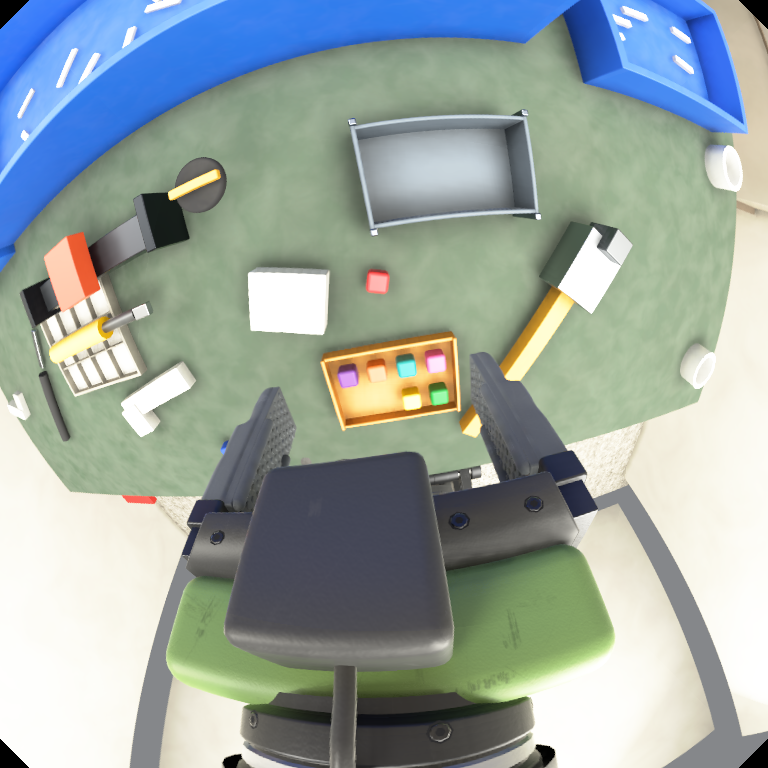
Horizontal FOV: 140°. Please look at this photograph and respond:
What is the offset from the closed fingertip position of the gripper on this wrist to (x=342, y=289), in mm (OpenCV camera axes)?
(-49, -124, 225)

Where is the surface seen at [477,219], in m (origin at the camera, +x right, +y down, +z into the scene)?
(0.115, -0.202, 0.340)

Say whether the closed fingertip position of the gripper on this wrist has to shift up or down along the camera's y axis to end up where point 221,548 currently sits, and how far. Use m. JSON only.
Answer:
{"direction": "down", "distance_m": 0.037}

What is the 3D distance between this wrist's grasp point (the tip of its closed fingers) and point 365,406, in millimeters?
318

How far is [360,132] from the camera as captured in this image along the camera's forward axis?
0.249 meters

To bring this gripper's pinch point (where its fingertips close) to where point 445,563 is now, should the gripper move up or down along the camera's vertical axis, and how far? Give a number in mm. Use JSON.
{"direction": "down", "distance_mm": 31}

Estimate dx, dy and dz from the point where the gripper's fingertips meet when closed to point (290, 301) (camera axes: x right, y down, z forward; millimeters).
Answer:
(-107, -102, 195)

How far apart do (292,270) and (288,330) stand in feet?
0.243

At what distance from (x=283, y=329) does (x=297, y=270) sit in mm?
74

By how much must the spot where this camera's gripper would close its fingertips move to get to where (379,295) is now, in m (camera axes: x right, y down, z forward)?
(-0.002, -0.117, 0.232)

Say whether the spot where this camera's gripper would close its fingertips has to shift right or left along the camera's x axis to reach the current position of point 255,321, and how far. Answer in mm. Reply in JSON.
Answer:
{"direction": "left", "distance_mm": 156}

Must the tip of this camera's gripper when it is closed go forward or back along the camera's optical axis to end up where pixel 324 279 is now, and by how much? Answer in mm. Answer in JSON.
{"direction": "forward", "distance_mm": 184}

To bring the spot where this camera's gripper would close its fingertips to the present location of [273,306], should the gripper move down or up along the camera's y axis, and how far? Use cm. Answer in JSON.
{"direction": "up", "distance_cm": 9.8}

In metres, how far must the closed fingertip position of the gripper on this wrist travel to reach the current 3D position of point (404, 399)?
0.283

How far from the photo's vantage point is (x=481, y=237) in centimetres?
35.2

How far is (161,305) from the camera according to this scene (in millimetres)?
374

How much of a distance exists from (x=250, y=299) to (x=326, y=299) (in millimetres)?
94

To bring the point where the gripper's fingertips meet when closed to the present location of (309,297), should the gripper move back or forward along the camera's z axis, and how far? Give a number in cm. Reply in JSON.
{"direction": "forward", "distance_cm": 19.4}

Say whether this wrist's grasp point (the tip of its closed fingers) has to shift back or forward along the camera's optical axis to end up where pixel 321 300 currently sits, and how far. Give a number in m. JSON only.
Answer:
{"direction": "forward", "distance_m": 0.197}

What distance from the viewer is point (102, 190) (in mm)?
266
